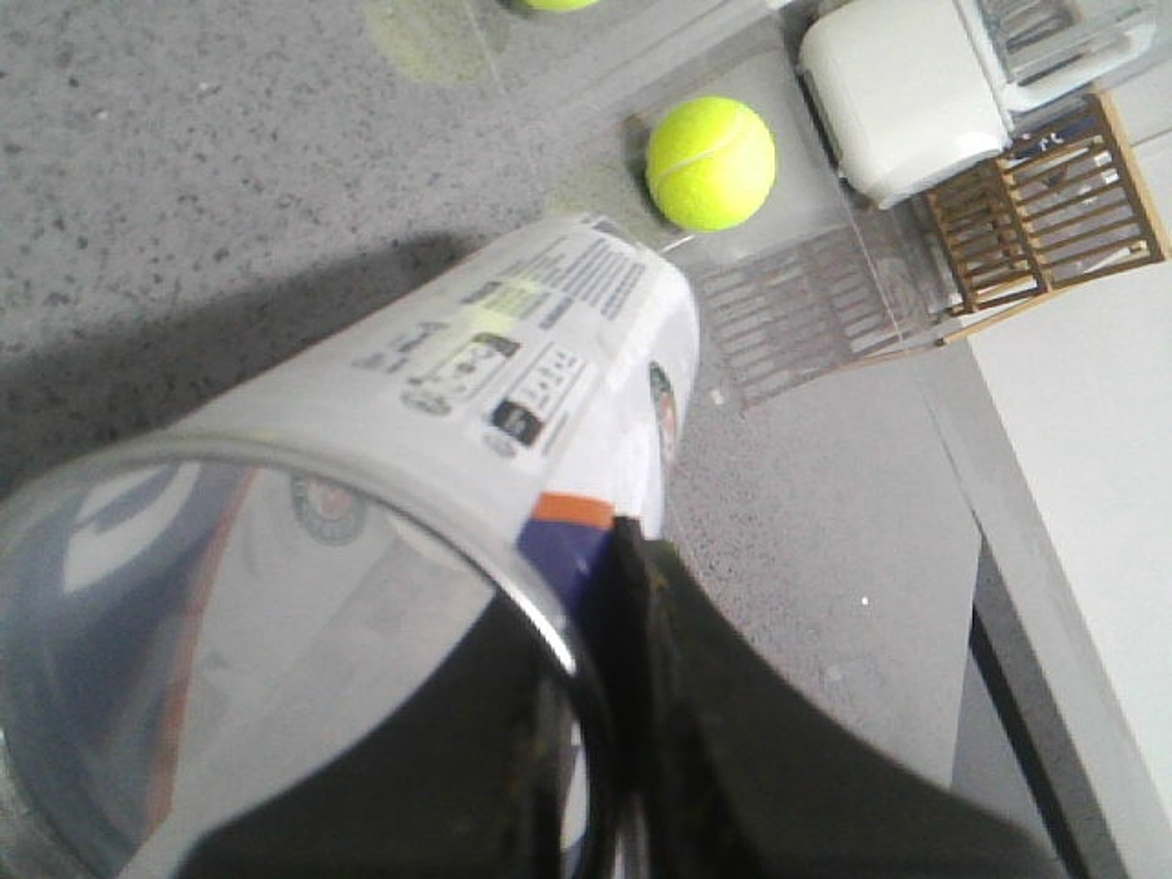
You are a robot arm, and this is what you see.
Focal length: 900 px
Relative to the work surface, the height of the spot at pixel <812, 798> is 5.2 inches.
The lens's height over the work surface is 6.2 inches.
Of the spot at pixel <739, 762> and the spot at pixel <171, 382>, the spot at pixel <171, 382> is lower.
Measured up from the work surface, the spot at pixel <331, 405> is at 3.2 inches.
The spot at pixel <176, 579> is 1.1 inches above the work surface.
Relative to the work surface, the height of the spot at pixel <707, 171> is 1.1 inches.
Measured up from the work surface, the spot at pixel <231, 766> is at 1.2 inches.
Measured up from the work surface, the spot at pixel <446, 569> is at 1.8 inches.
